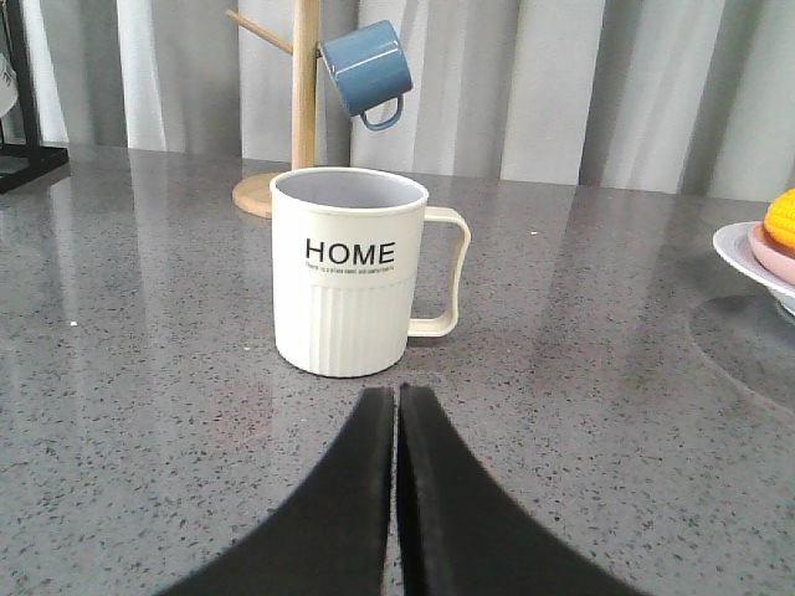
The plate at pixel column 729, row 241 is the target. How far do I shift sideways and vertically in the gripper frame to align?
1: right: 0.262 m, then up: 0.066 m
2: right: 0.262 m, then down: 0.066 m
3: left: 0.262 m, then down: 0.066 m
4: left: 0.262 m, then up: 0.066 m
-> 2
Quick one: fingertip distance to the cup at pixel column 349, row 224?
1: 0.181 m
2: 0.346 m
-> 1
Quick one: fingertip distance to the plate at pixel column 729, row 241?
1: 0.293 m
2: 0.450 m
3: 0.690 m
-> 2
